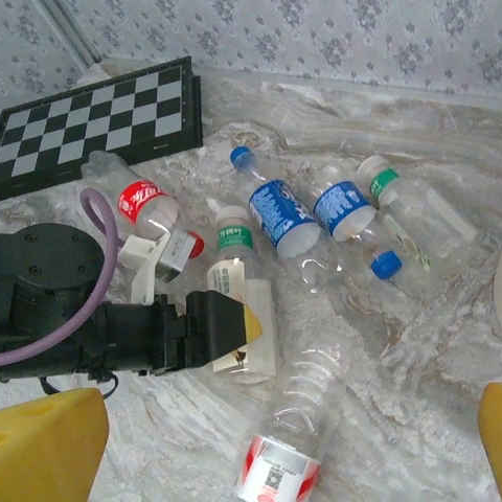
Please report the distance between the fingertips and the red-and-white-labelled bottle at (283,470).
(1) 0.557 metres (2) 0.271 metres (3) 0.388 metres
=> (2)
